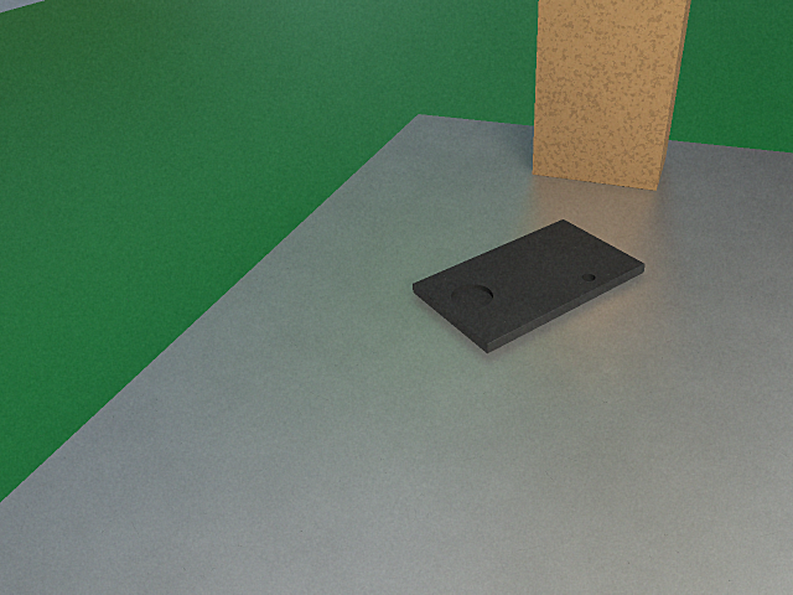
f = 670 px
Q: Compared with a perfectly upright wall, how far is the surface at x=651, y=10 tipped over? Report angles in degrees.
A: 0
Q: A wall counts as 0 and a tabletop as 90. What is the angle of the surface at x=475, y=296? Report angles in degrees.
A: 90
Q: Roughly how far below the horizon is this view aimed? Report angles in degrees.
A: 36
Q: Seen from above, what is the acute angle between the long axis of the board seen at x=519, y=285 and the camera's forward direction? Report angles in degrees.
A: 61
